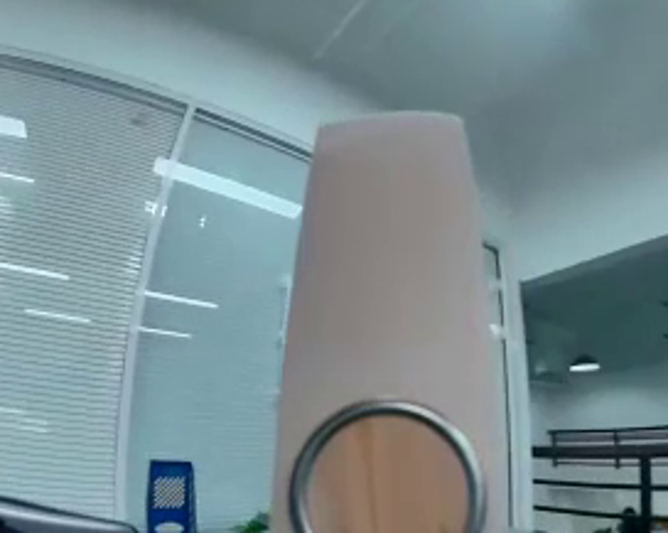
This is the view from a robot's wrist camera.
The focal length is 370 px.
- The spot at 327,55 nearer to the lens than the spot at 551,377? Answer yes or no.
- Yes.
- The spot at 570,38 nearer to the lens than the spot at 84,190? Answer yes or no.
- No.
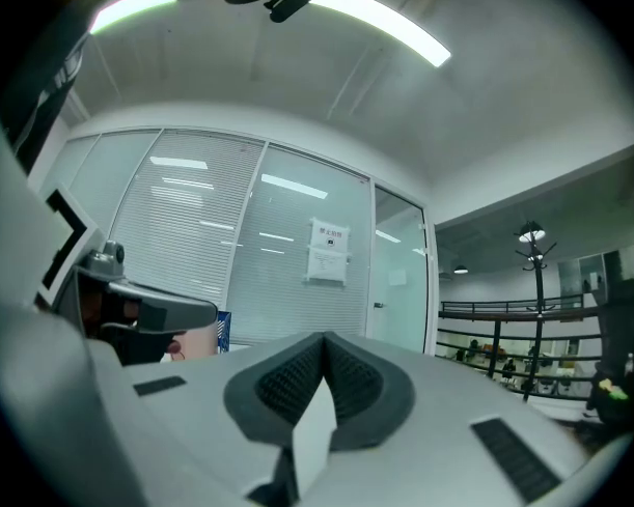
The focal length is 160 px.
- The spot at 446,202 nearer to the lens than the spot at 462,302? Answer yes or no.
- Yes.
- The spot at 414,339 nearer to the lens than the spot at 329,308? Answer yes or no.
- No.
